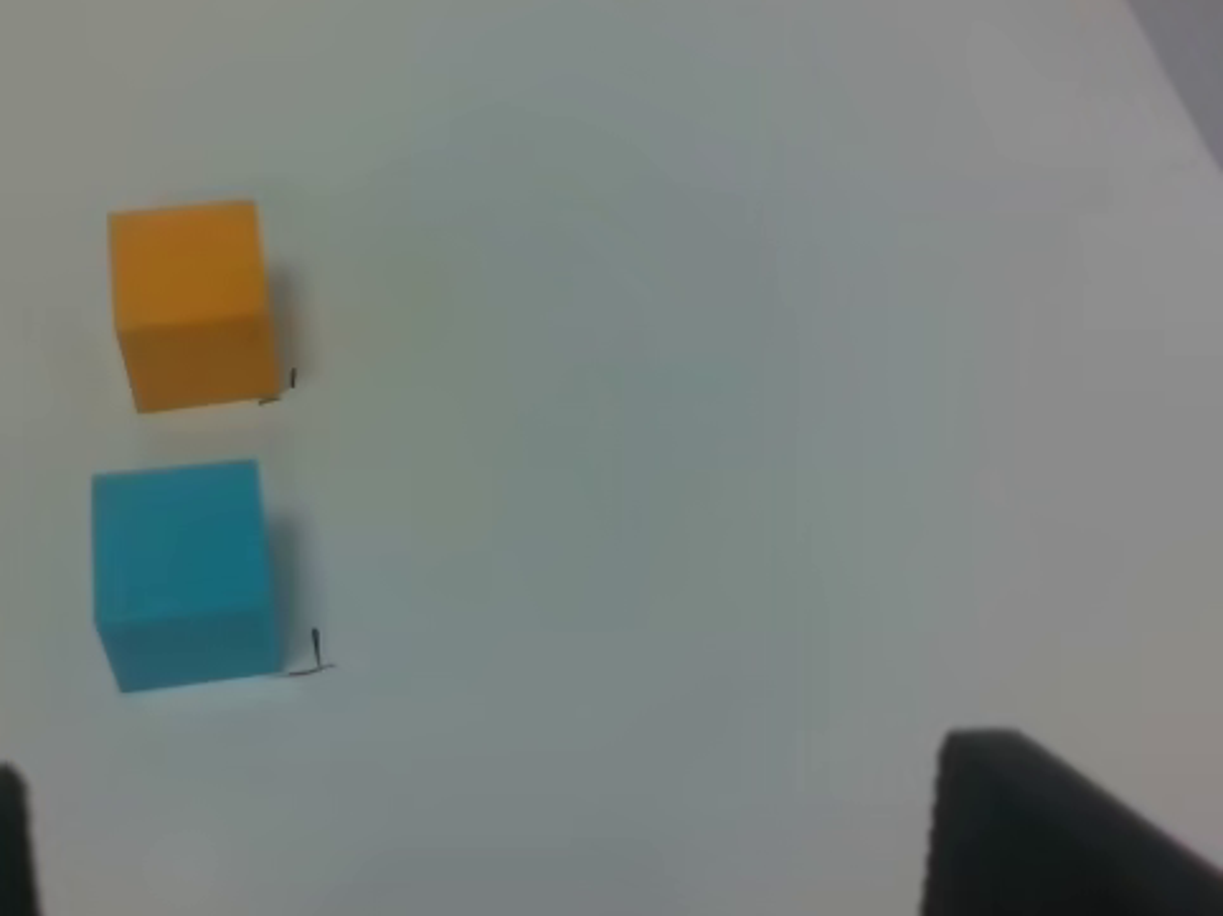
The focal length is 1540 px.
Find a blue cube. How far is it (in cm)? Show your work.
Position in the image: (183, 556)
Edges: (167, 471), (194, 680)
Apparent span = √((194 − 167)² + (680 − 471)²) = 211 px
Physical span ≈ 5.2 cm
Distance = focal length × physical span ÷ apparent span = 1540 × 5.2 ÷ 211 = 38.0 cm
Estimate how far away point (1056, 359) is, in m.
0.444
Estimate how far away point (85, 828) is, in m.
0.365
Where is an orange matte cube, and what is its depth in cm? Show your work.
Position in the image: (189, 265)
Edges: (180, 209), (204, 403)
Apparent span = √((204 − 180)² + (403 − 209)²) = 195 px
Physical span ≈ 5.3 cm
Distance = focal length × physical span ÷ apparent span = 1540 × 5.3 ÷ 195 = 41.9 cm
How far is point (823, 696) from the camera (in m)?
0.385
